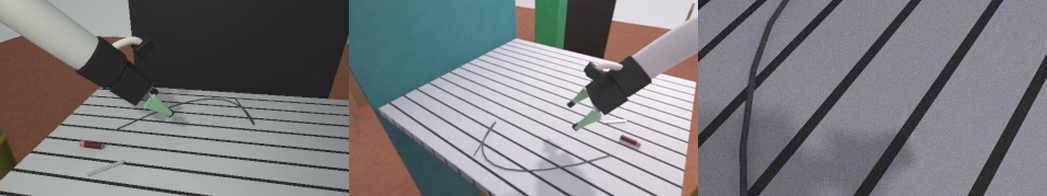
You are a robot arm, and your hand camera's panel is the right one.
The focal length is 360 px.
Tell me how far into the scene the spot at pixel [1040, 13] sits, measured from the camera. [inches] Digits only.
9.8
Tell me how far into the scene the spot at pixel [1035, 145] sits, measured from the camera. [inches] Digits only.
7.9
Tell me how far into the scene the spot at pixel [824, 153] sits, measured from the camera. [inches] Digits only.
8.3
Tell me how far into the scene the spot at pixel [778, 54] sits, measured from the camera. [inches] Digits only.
10.0
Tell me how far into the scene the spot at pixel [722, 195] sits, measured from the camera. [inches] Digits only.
8.0
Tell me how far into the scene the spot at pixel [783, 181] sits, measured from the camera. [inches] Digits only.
8.1
